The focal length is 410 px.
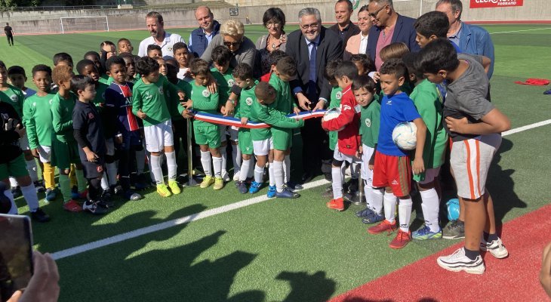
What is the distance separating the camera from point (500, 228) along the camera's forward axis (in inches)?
172

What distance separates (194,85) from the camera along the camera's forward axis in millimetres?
5691

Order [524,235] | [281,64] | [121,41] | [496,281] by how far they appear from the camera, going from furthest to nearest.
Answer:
[121,41], [281,64], [524,235], [496,281]

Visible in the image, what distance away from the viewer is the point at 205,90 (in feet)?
18.6

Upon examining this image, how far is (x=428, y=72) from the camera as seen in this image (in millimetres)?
3346

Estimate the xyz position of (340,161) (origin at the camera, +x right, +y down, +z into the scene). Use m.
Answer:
(0.81, 0.13, 5.04)

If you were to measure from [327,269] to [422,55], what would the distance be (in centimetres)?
206

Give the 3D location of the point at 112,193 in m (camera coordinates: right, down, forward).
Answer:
(-2.26, 0.59, 5.66)

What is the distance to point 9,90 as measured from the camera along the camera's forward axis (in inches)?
236

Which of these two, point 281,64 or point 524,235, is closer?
point 524,235

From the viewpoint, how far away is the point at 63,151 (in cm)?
510

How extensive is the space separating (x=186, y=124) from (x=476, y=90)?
4460 millimetres

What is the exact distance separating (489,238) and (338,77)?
2343 millimetres

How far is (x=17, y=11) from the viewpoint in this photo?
60.6m

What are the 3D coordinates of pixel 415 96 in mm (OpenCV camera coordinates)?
(1348, -527, 3922)

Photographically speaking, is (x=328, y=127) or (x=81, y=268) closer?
(x=81, y=268)

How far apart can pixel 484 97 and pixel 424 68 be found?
54 cm

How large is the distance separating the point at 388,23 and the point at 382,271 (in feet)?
10.6

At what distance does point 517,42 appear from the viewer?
2114 cm

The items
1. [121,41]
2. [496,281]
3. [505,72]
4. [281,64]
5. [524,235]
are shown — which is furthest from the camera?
[505,72]

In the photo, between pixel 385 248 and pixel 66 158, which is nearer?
pixel 385 248

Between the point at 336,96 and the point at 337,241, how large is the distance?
1.84 metres

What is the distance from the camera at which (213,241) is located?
14.3 ft
